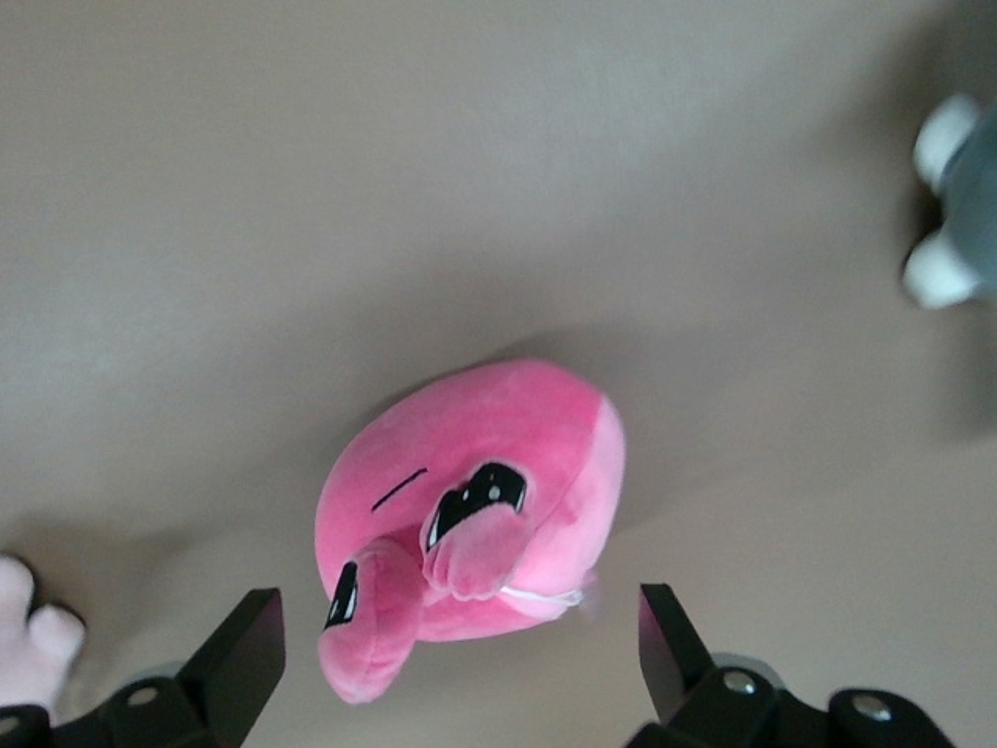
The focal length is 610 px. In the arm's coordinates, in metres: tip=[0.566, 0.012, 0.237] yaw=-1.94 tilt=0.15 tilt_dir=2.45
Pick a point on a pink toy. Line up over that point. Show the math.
Pink toy: at (466, 515)
Spot straight below the gripper: (481, 480)
Error right in the image ~ -0.005 m
Error up in the image ~ -0.007 m
Image right, in the arm's axes = (cos(yaw), sin(yaw)) = (cos(-1.94), sin(-1.94)) = (-0.361, -0.933)
Image up, in the arm's axes = (-sin(yaw), cos(yaw)) = (0.933, -0.361)
Move = error right * image right + error up * image up = -0.005 * (-0.361, -0.933) + (-0.007) * (0.933, -0.361) = (-0.005, 0.007) m
Goal = tip + move = (0.566, 0.012) + (-0.005, 0.007) = (0.561, 0.019) m
Length of the move = sqrt((-0.005)**2 + 0.007**2) = 0.009 m
Lined up before moving (within 0.02 m)? 0.009 < 0.02, so yes
